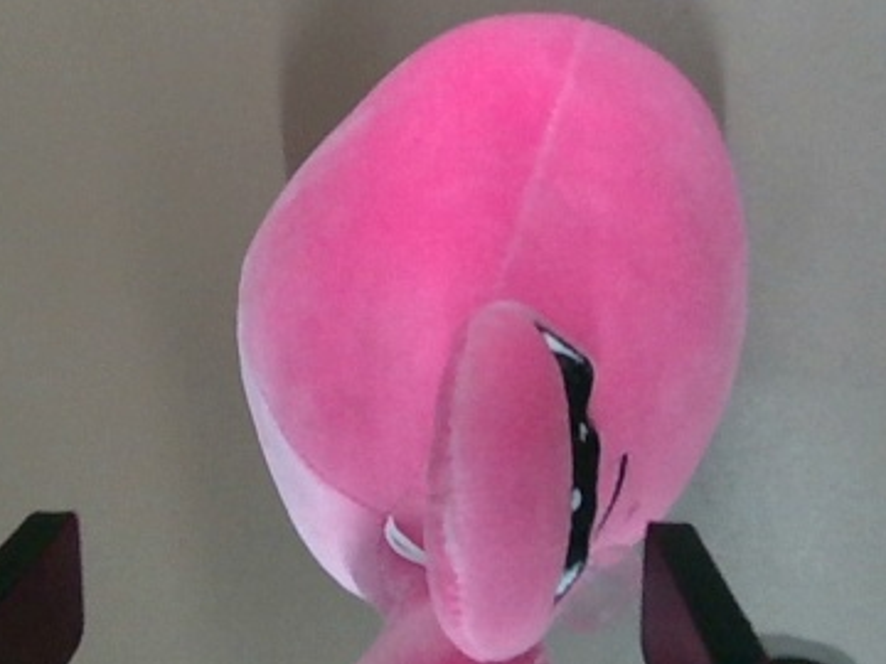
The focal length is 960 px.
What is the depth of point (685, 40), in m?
0.304
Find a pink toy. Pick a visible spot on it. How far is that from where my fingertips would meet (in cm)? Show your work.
Where the fingertips would meet: at (363, 580), depth ≈ 16.4 cm
Pink toy: at (495, 281), depth ≈ 20.2 cm
Ahead = object depth - fingertip depth = 20.2 - 16.4 = 3.8 cm
Right of the fingertips ≈ 2.6 cm
Down from the fingertips ≈ -4.9 cm
Total distance = √(ahead² + right² + down²) = √(3.8² + 2.6² + (-4.9)²) = 6.7 cm
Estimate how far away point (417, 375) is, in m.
0.206
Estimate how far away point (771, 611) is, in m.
0.361
